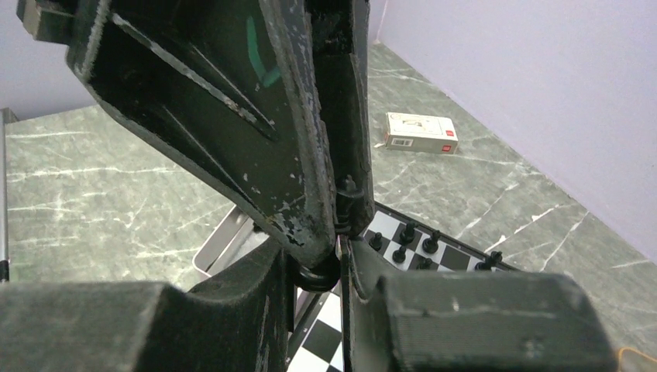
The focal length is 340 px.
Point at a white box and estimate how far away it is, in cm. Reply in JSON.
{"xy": [416, 132], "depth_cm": 52.8}
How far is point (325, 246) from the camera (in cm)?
9.4
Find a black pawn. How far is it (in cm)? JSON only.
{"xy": [430, 244], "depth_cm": 40.5}
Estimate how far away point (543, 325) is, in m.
0.031
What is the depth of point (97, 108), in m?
0.534
